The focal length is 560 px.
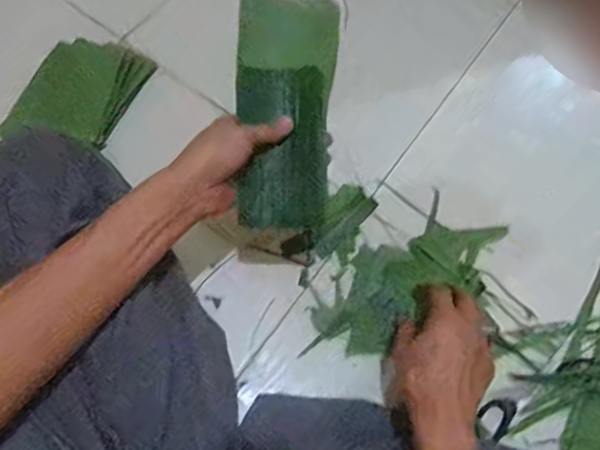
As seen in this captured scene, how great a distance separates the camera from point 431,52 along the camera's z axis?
2.393 feet

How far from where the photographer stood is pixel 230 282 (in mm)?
609

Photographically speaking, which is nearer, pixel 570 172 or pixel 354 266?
pixel 354 266

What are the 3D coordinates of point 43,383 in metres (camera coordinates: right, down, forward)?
(-0.182, 0.112, 0.393)

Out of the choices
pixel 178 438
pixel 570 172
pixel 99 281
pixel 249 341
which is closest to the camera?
pixel 99 281

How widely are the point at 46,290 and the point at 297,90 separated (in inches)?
10.52

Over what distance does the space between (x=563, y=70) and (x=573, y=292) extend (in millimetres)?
300

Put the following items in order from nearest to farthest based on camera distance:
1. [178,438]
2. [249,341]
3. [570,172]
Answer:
[178,438]
[249,341]
[570,172]

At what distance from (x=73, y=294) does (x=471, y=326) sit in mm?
354

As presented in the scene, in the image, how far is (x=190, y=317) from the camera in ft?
1.642

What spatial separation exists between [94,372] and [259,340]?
188mm

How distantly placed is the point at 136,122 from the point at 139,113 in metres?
0.013

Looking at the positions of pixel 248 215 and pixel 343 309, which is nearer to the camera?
pixel 248 215

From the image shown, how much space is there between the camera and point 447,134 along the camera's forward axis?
697mm

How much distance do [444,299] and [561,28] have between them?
43.9cm

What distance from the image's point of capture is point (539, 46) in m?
0.742

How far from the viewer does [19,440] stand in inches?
16.35

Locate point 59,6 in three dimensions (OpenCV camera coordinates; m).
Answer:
(-0.324, -0.295, 0.717)

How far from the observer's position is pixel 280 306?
1.992 ft

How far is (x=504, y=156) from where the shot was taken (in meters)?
0.695

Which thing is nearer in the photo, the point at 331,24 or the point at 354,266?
the point at 331,24

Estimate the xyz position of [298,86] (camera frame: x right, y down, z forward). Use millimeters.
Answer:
(-1, -126, 498)

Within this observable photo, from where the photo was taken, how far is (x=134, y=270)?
0.427 meters
